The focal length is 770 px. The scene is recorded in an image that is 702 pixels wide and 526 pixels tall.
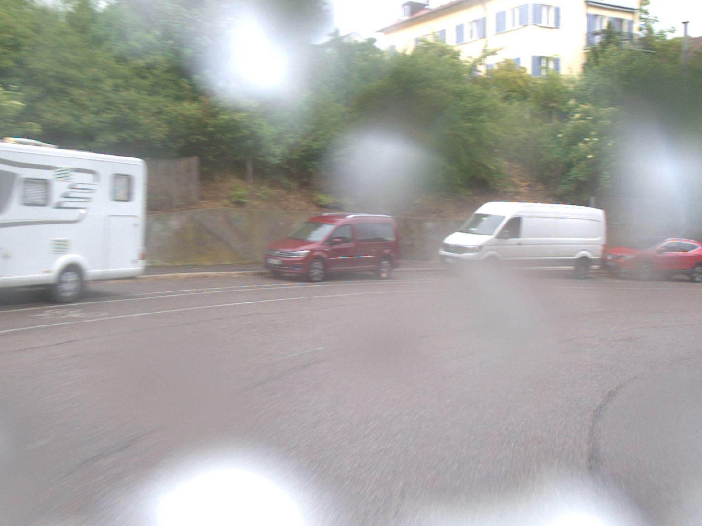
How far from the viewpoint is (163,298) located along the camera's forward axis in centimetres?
1612

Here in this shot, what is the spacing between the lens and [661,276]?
104 feet

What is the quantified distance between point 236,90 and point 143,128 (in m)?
4.38

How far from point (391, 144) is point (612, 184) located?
12.6m

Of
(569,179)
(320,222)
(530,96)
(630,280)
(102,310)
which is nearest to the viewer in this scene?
(102,310)

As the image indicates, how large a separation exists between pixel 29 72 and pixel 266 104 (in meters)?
11.0

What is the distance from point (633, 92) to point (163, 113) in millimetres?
23092

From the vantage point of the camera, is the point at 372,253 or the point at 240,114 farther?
the point at 240,114

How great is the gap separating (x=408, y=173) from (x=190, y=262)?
1254 centimetres

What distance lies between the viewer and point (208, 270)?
21922mm

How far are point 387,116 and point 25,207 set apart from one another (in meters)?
21.3

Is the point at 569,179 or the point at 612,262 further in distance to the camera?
the point at 569,179

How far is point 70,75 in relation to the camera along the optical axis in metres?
22.3

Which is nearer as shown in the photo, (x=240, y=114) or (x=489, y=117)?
(x=240, y=114)

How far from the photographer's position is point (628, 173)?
37574 mm

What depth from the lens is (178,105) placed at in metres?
25.4

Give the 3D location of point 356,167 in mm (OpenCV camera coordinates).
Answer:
(211, -3537, 30021)

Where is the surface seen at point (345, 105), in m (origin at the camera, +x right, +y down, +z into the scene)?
(-0.21, -6.06, 31.21)

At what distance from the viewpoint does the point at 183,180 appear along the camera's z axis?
2418cm

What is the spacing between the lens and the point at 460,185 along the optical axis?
33.5m

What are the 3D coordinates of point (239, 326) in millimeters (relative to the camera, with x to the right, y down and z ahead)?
(-1874, 1020, 12923)

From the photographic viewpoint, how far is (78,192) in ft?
47.3

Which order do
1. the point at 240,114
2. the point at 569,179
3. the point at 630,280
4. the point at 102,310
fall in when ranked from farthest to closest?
the point at 569,179
the point at 630,280
the point at 240,114
the point at 102,310
